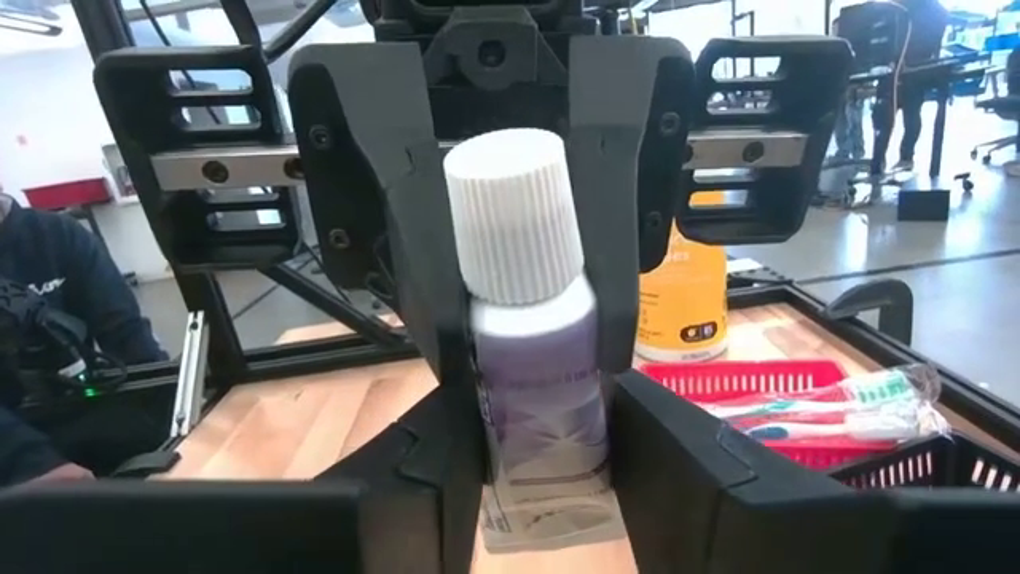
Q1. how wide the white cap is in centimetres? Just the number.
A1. 1.6

